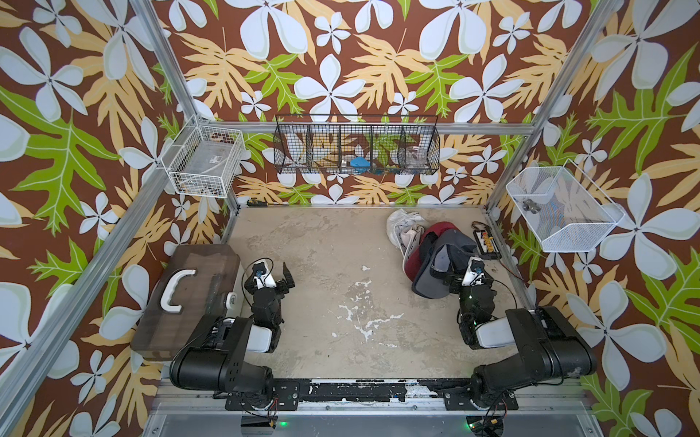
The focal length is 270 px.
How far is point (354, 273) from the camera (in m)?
1.016
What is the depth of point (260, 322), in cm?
70.4
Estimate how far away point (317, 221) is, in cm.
118.1
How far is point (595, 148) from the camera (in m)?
0.729
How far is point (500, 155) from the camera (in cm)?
106.6
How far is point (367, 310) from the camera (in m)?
0.921
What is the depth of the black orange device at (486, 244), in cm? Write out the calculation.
Edges: (481, 229), (491, 260)
Physical size ≈ 13.5 cm
Size in pixels = √((491 − 481)² + (260 − 229)²) = 33 px
Depth = focal length × physical size ÷ size in pixels = 270 × 13.5 ÷ 33 = 110.5 cm
